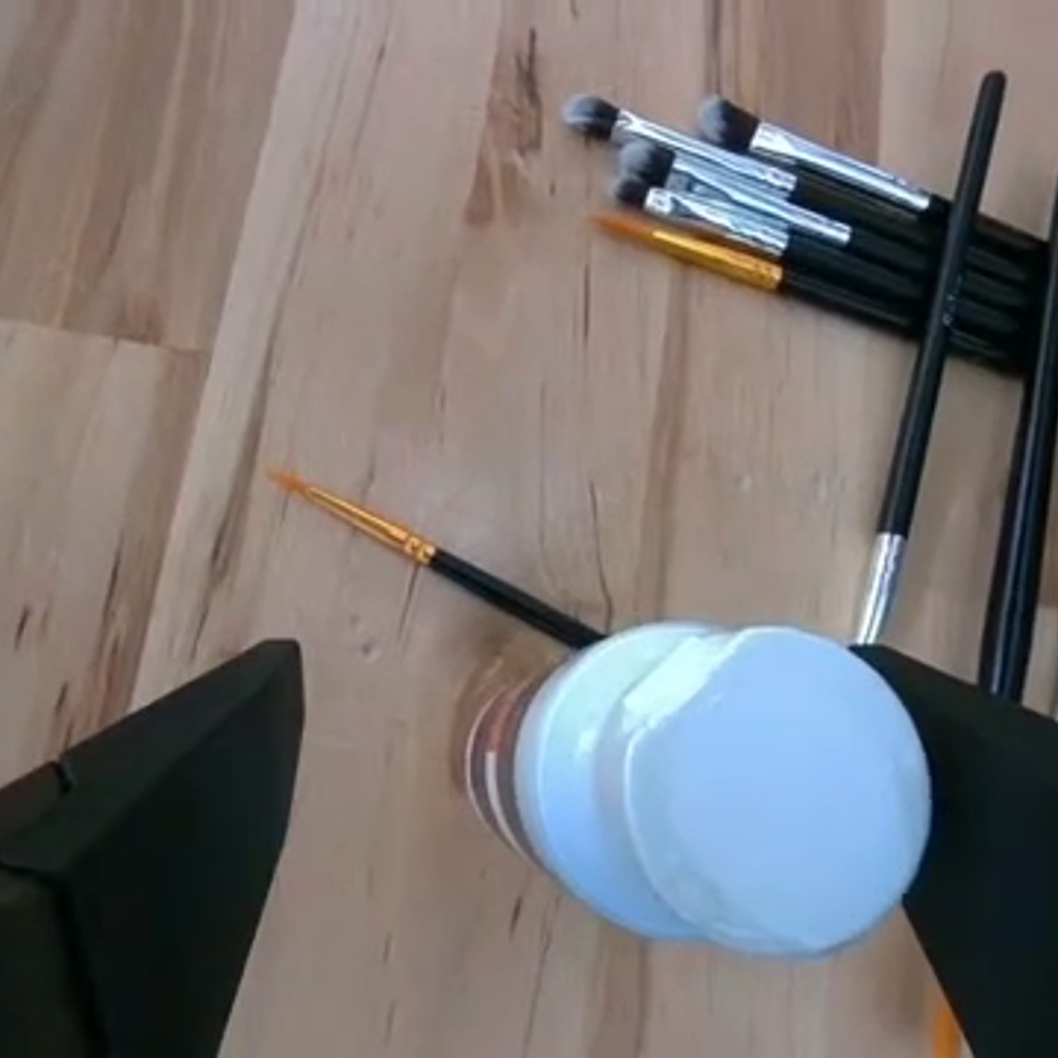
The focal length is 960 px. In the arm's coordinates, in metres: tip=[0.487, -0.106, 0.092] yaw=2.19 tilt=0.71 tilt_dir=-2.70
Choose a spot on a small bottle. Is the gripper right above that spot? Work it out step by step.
Small bottle: pixel (730, 777)
Where the gripper would land: (573, 702)
Error right in the picture ≈ 0.005 m
Error up in the picture ≈ -0.012 m
Picture right, in the arm's axes = (cos(yaw), sin(yaw)) = (cos(2.19), sin(2.19)) = (-0.580, 0.814)
Picture up, in the arm's axes = (-sin(yaw), cos(yaw)) = (-0.814, -0.580)
Move = error right * picture right + error up * picture up = 0.005 * (-0.580, 0.814) + (-0.012) * (-0.814, -0.580) = (0.007, 0.011) m
Target = tip + move = (0.487, -0.106) + (0.007, 0.011) = (0.494, -0.095) m
Length of the move = sqrt(0.007^2 + 0.011^2) = 0.013 m
Lined up (within 0.02 m)? 0.013 < 0.02, so yes
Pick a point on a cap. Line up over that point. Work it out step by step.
Cap: pixel (833, 794)
Where the gripper would land: (573, 702)
Error right in the picture ≈ 0.014 m
Error up in the picture ≈ -0.013 m
Picture right, in the arm's axes = (cos(yaw), sin(yaw)) = (cos(2.19), sin(2.19)) = (-0.580, 0.814)
Picture up, in the arm's axes = (-sin(yaw), cos(yaw)) = (-0.814, -0.580)
Move = error right * picture right + error up * picture up = 0.014 * (-0.580, 0.814) + (-0.013) * (-0.814, -0.580) = (0.002, 0.019) m
Target = tip + move = (0.487, -0.106) + (0.002, 0.019) = (0.489, -0.087) m
Length of the move = sqrt(0.002^2 + 0.019^2) = 0.019 m
Lined up to begin with (within 0.02 m)? 0.019 < 0.02, so yes
